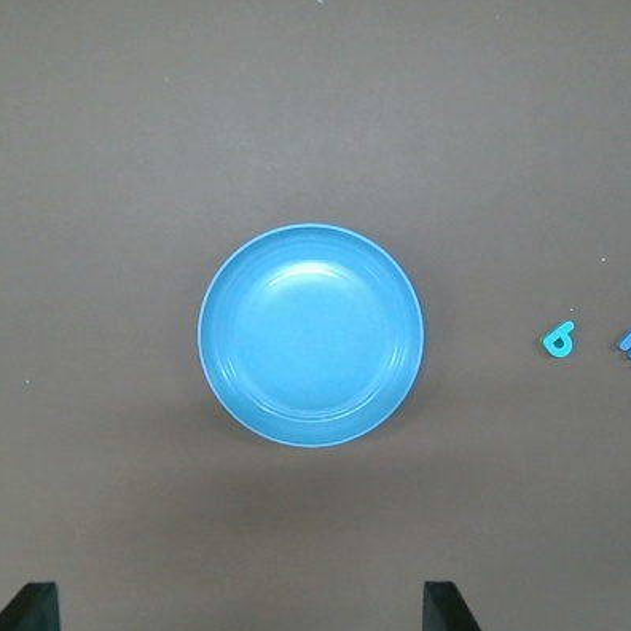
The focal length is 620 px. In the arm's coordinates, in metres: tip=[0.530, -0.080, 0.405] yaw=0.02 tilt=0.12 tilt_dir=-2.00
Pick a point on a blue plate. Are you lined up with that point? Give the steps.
Blue plate: at (311, 316)
Going straight down, the gripper lands at: (293, 344)
Gap right in the image ~ 0.016 m
Gap up in the image ~ 0.025 m
Image right, in the arm's axes = (cos(yaw), sin(yaw)) = (cos(0.02), sin(0.02)) = (1.000, 0.020)
Image up, in the arm's axes = (-sin(yaw), cos(yaw)) = (-0.020, 1.000)
Move = gap right * image right + gap up * image up = 0.016 * (1.000, 0.020) + 0.025 * (-0.020, 1.000) = (0.015, 0.025) m
Goal = tip + move = (0.530, -0.080) + (0.015, 0.025) = (0.545, -0.055) m
Length of the move = sqrt(0.015**2 + 0.025**2) = 0.029 m
Lined up (within 0.02 m)? 0.029 >= 0.02, so no
